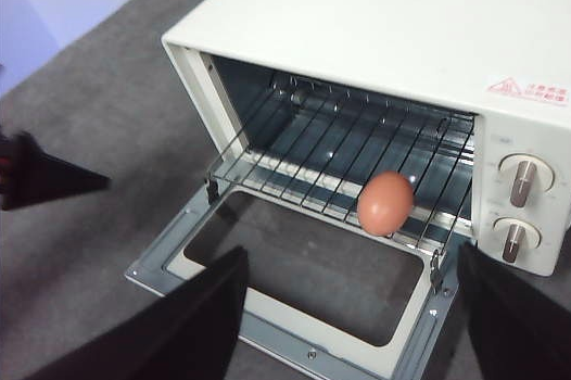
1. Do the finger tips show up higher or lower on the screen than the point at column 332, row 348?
higher
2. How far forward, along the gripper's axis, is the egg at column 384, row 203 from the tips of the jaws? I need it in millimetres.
259
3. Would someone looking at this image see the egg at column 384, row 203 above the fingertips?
yes
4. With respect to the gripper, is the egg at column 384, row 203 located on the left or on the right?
right
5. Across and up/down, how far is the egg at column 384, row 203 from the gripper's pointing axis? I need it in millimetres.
right 27 / down 124
